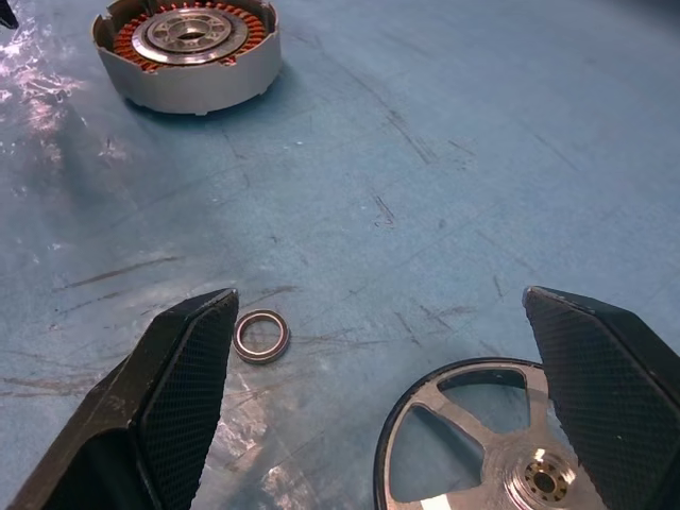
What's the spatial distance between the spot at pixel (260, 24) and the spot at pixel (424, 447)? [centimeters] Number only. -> 23.0
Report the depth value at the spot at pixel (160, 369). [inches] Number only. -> 2.6
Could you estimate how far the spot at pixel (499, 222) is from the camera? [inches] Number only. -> 7.7
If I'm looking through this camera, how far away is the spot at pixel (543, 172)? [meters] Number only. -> 0.217
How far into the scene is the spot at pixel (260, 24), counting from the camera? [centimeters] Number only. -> 23.6
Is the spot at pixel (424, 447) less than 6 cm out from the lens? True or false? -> False
